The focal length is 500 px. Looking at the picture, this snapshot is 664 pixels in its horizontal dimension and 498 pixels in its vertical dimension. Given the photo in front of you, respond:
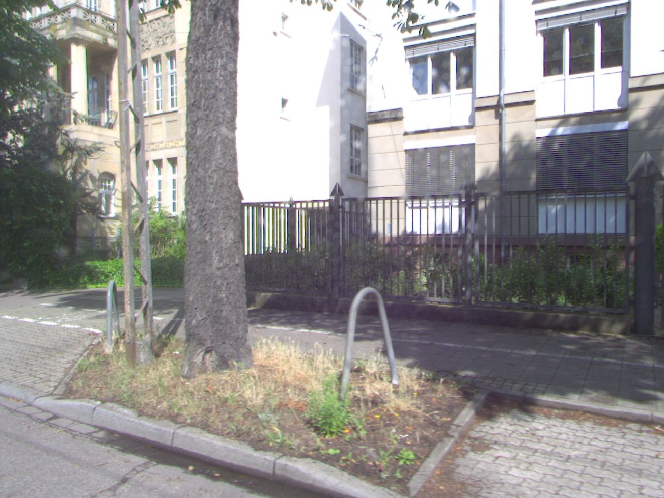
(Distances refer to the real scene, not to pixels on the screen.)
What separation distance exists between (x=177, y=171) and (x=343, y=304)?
13.5 metres

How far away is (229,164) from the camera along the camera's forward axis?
501 cm

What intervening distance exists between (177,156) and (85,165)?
371 cm

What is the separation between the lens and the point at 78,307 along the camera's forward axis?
10.6 meters

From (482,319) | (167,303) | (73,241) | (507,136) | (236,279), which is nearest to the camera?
(236,279)

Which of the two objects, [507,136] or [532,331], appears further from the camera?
[507,136]

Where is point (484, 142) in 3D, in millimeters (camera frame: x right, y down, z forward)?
(4197, -2805, 13434)

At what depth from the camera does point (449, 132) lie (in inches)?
548

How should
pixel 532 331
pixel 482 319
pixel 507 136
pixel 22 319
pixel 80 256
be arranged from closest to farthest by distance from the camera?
pixel 532 331
pixel 482 319
pixel 22 319
pixel 507 136
pixel 80 256

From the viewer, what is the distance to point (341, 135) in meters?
22.9

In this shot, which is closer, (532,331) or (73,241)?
(532,331)

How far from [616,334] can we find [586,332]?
383 mm

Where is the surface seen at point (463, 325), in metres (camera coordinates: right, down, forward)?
(2.05, 1.15, 7.72)

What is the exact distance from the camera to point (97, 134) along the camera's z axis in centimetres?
2079

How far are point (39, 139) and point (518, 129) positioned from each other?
16.5m

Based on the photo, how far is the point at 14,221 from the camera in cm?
1375

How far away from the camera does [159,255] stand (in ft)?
63.1

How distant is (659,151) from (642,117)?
2.83ft

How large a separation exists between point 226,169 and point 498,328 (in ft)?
15.4

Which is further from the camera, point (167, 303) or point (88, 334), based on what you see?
point (167, 303)

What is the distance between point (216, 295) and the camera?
493 cm

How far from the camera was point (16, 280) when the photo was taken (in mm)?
16662

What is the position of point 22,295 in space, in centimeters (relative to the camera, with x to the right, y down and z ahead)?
(-771, 110, 1304)
